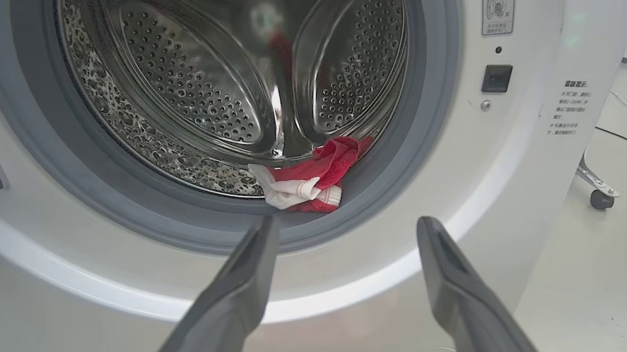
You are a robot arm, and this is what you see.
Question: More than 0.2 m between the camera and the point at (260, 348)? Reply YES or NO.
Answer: YES

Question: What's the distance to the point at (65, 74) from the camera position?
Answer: around 0.30 m

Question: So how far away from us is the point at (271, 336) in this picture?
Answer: around 0.35 m

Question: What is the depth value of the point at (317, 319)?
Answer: around 0.34 m

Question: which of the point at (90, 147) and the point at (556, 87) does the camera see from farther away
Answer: the point at (90, 147)

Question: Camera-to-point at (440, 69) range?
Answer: around 0.25 m

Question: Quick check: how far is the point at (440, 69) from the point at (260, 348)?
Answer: around 0.32 m

